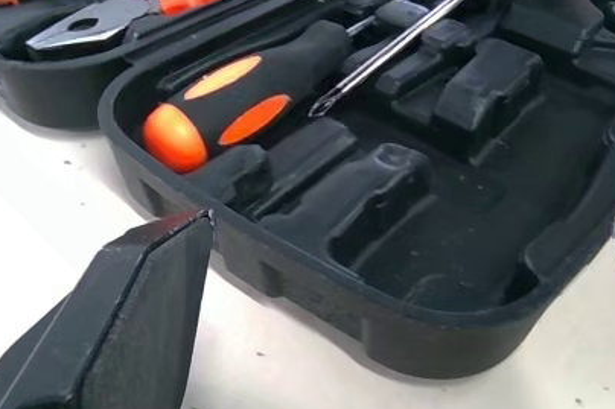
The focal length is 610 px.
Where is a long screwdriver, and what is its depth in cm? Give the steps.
Location: (248, 93)
Opposite edges: (246, 56), (279, 117)
Apparent span = √((279 − 246)² + (117 − 56)²) = 69 px
Actual span ≈ 2.2 cm
Distance = focal length × actual span ÷ apparent span = 610 × 2.2 ÷ 69 = 19.4 cm
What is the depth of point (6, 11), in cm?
21.6
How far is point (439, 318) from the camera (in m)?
0.124
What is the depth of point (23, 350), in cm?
6.2
